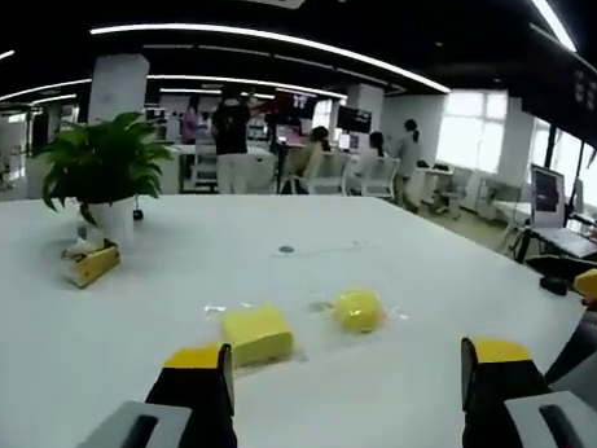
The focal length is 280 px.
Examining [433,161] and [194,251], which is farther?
[433,161]

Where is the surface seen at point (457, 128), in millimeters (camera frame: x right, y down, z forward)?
(3338, -2061, 4895)

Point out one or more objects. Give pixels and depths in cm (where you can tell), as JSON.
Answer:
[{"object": "white table", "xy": [82, 347]}, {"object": "squarish block", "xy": [258, 332], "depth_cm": 34.8}, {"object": "rounder block", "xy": [359, 308], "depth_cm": 42.2}, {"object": "potted plant", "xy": [108, 166]}]

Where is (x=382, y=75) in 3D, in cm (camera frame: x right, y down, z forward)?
(182.0, -342.8, 544.1)

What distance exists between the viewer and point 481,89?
4.24 m

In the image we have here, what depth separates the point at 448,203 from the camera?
4.46 meters

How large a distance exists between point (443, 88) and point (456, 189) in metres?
2.34

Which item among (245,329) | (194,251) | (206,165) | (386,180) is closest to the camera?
(245,329)

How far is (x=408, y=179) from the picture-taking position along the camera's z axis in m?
3.76

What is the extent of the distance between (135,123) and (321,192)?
8.271ft

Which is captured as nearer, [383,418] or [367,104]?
[383,418]

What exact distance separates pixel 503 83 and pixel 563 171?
199.2 cm

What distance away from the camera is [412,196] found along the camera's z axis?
4303mm

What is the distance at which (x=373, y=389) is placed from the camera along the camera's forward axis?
30.2 cm

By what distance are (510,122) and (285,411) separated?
18.694 ft

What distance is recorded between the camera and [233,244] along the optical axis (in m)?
0.71

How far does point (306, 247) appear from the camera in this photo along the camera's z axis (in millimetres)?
732

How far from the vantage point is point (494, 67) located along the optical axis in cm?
303.0
